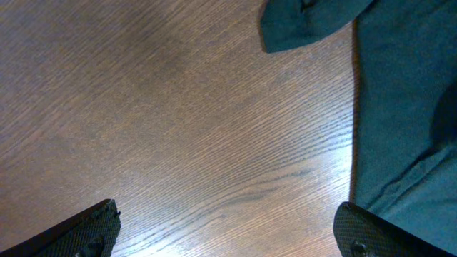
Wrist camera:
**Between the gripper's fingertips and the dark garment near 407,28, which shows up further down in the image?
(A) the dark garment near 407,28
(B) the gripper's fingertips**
(B)

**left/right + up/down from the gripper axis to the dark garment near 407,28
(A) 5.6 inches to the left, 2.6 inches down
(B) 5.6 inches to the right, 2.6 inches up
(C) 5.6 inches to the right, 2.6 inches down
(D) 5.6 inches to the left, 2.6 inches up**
(B)

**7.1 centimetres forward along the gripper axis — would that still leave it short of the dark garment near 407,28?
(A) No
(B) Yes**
(B)

